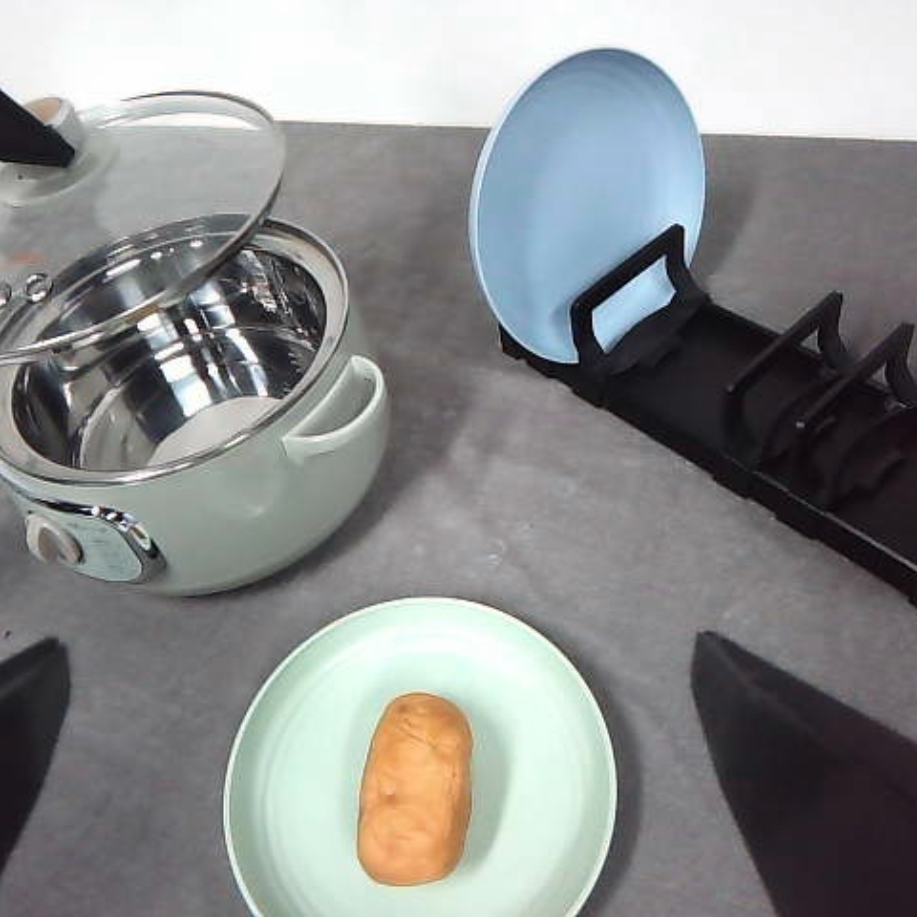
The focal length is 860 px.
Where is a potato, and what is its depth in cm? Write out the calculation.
Position in the image: (417, 788)
Edge pixels: (359, 787), (471, 790)
Span in the image = sqrt((471 - 359)^2 + (790 - 787)^2) = 112 px
Physical span ≈ 5.3 cm
Depth = focal length * physical span / span in the image = 860 * 5.3 / 112 = 40.7 cm
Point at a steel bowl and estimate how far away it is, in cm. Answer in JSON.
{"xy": [165, 373], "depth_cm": 63.3}
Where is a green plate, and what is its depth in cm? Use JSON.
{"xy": [556, 767], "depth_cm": 44.5}
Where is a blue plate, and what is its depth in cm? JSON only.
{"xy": [589, 182], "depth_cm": 59.0}
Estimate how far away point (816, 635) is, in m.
0.470
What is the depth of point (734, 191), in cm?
71.9
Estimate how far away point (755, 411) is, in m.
0.550
